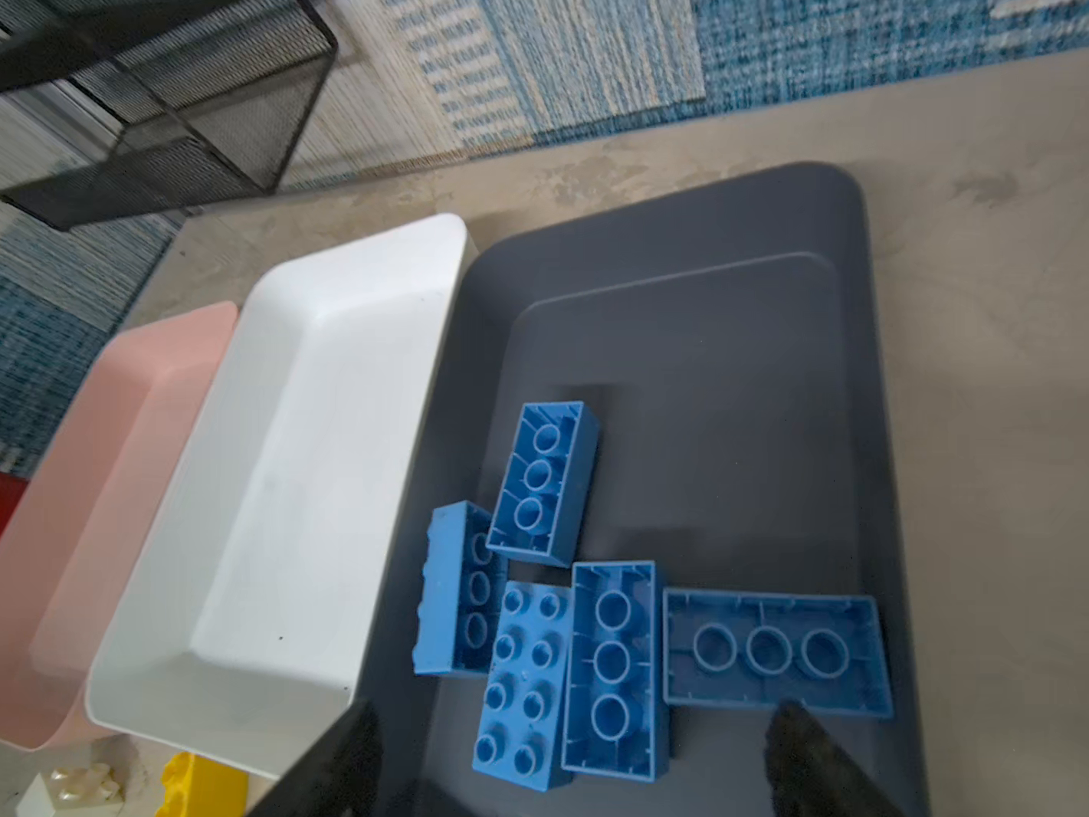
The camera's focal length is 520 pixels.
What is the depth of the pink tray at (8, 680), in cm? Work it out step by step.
Physical size: about 28.9 cm
Opposite edges: (10, 744), (134, 329)
Apparent size = sqrt((134 - 10)^2 + (744 - 329)^2) = 433 px
Distance = focal length * physical size / apparent size = 520 * 28.9 / 433 = 34.7 cm
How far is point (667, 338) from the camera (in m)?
0.250
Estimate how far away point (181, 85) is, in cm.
44.7
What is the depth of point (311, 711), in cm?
24.9
